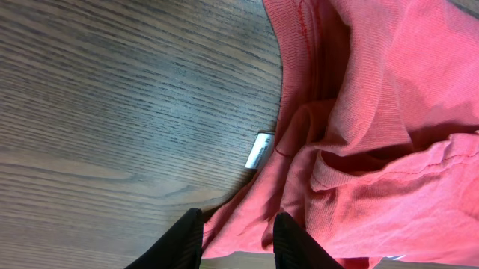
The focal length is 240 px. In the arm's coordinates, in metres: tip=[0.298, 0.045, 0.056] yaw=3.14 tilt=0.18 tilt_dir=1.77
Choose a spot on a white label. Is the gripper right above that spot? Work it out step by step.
White label: at (262, 149)
Spot straight below the gripper: (235, 125)
Offset right in the picture ≈ 0.017 m
Offset up in the picture ≈ -0.020 m
Picture right, in the arm's axes = (cos(yaw), sin(yaw)) = (cos(3.14), sin(3.14)) = (-1.000, 0.002)
Picture up, in the arm's axes = (-sin(yaw), cos(yaw)) = (-0.002, -1.000)
Move = offset right × picture right + offset up × picture up = 0.017 × (-1.000, 0.002) + (-0.020) × (-0.002, -1.000) = (-0.017, 0.020) m
New position = tip + move = (0.298, 0.045) + (-0.017, 0.020) = (0.281, 0.065) m
Length of the move = √((-0.017)² + 0.020²) = 0.026 m
Lined up (within 0.02 m)? 0.026 ≥ 0.02, so no
